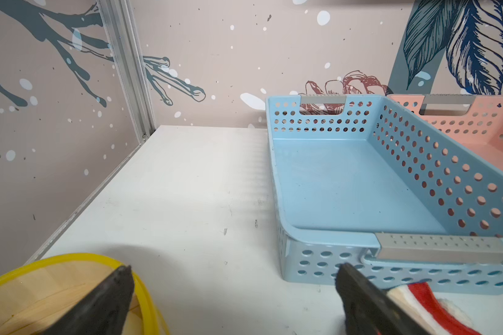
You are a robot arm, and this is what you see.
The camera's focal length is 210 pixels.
What lateral correction lines the TCP up with the basket @ [379, 186]?
A) 212 millimeters right
B) 212 millimeters left
-> A) 212 millimeters right
How far is the basket @ [379, 186] in front of your fingers, counting only the gripper's forward direction?
A) 95 millimeters
B) 183 millimeters
-> B) 183 millimeters
